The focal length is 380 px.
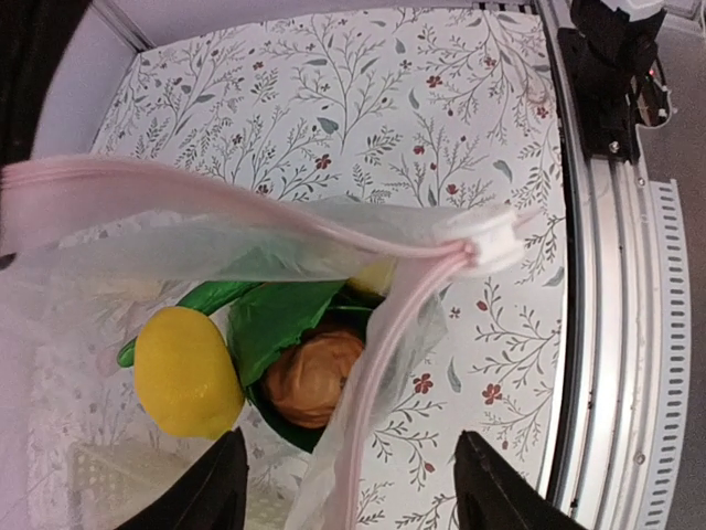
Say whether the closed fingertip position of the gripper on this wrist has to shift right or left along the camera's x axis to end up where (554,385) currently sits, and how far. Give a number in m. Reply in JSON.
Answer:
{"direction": "right", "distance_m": 0.181}

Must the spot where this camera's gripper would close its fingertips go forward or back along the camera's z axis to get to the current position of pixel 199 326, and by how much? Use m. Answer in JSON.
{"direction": "forward", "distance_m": 0.103}

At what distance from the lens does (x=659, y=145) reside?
31.1cm

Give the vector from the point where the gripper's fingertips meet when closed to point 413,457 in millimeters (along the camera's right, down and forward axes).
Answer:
(56, 124, 207)

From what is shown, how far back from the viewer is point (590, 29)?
0.833 ft

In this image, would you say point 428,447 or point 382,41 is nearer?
point 428,447

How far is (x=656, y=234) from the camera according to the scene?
292 mm

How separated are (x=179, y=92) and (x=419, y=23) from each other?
1.211 feet

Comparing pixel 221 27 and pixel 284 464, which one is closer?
pixel 284 464

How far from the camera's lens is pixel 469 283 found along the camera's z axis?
1.083ft

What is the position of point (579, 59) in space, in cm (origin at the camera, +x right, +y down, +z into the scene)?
(27.5, -24.0, 34.8)

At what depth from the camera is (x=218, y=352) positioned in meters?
0.193

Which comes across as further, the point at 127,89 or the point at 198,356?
the point at 127,89

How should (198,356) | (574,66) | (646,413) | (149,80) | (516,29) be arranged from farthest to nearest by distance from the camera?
(149,80) → (516,29) → (574,66) → (646,413) → (198,356)

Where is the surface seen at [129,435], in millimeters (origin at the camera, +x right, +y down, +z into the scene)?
(-268, 214, 372)

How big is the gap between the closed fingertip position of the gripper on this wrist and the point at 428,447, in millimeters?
246

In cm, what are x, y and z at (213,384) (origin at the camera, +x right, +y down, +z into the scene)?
(-7.1, 6.5, 18.1)

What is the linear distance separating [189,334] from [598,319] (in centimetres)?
33.1

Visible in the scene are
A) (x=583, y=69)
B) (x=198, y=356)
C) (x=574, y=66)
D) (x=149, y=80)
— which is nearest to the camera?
(x=198, y=356)

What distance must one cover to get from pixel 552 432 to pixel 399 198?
10.48 inches

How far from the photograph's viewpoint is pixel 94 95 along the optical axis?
0.539m

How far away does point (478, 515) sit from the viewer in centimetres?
7.6

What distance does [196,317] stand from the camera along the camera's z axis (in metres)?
0.201

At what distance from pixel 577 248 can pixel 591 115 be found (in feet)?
0.501

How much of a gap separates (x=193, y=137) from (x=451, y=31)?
37.1cm

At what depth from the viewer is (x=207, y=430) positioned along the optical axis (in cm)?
17.8

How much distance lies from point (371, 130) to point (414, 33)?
166mm
